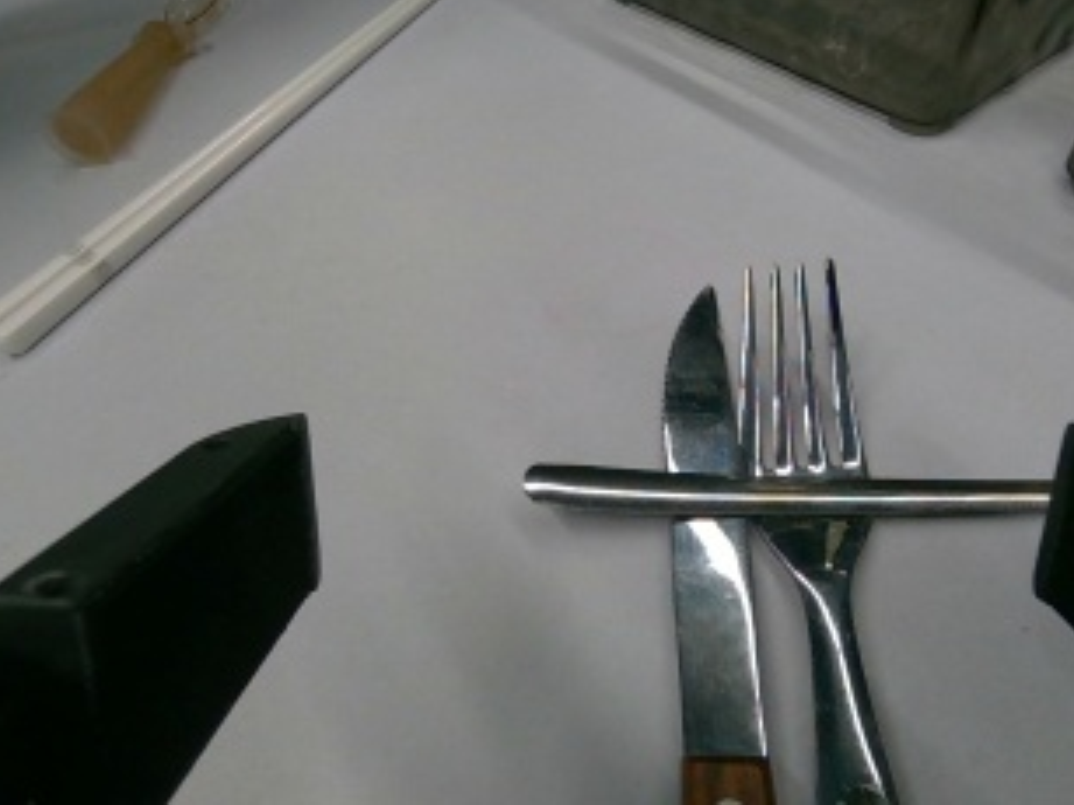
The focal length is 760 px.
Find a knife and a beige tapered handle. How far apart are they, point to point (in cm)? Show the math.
Knife: pixel (725, 768), depth ~ 11.2 cm
Beige tapered handle: pixel (96, 120), depth ~ 25.9 cm
Gap across the image ~ 24.1 cm
Depth gap = 25.9 - 11.2 = 14.7 cm
Total distance = sqrt(gap across the image**2 + depth gap**2) = sqrt(24.1**2 + 14.7**2) = 28.2 cm
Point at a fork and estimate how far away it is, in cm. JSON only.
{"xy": [816, 547], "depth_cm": 13.6}
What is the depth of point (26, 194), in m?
0.26
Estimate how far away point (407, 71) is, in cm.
27.4
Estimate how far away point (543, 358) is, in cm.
17.7
